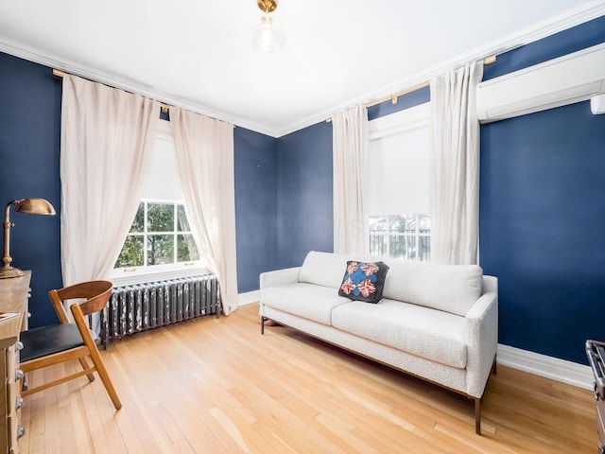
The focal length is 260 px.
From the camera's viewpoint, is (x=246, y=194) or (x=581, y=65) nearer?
(x=581, y=65)

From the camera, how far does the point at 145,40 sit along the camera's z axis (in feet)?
7.42

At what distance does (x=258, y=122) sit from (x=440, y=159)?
109 inches

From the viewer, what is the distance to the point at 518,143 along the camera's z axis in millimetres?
2293

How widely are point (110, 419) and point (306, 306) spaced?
1.58m

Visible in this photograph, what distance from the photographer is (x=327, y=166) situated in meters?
3.81

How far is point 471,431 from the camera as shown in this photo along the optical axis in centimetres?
156

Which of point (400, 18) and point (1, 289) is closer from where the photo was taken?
point (1, 289)

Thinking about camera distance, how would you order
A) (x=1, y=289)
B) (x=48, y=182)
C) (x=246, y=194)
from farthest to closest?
(x=246, y=194) → (x=48, y=182) → (x=1, y=289)

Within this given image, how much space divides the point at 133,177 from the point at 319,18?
8.06 feet

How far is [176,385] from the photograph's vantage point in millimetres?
2020

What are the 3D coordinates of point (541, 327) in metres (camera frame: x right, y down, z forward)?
(1.99, 0.84, 2.19)

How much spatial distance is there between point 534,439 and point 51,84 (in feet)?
15.4

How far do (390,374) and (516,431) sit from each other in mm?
821

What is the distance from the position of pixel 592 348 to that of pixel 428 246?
181cm

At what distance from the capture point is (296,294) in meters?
2.72

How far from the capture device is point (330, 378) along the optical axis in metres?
2.12

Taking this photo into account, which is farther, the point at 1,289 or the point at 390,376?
the point at 390,376

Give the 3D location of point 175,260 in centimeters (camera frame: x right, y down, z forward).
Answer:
(-169, 45, 350)

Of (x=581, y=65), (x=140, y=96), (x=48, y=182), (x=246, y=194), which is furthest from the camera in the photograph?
(x=246, y=194)

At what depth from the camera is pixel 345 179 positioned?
340cm

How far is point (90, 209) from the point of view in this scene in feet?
8.71

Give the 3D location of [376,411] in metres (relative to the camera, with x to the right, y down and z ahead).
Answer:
(0.49, 1.22, 1.74)
